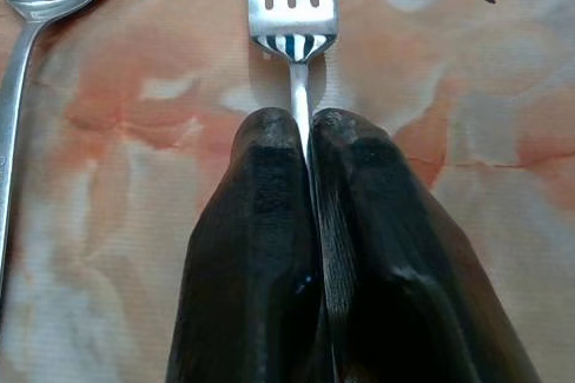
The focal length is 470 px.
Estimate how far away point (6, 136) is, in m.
0.112
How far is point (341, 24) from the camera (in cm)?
12.6
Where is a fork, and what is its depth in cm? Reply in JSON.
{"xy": [296, 32], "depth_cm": 11.6}
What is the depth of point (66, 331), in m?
0.093
